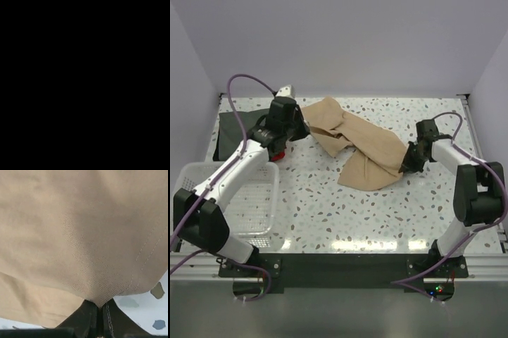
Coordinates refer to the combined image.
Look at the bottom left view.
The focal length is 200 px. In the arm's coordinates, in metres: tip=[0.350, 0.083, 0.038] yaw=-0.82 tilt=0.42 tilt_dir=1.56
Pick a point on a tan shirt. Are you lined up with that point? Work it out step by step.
Tan shirt: pixel (63, 221)
Where the gripper would land: (112, 271)
Error right in the picture ≈ -0.032 m
Error up in the picture ≈ 0.048 m
Picture right, in the arm's axes = (cos(yaw), sin(yaw)) = (cos(-0.82), sin(-0.82)) = (0.682, -0.731)
Picture up, in the arm's axes = (-sin(yaw), cos(yaw)) = (0.731, 0.682)
Move = error right · picture right + error up · picture up = -0.032 · (0.682, -0.731) + 0.048 · (0.731, 0.682) = (0.013, 0.056) m
New position = tip + move = (0.350, 0.083) + (0.013, 0.056) = (0.363, 0.139) m
Distance to move = √(0.013² + 0.056²) = 0.057 m
Lined up (within 0.02 m)? 0.057 ≥ 0.02, so no
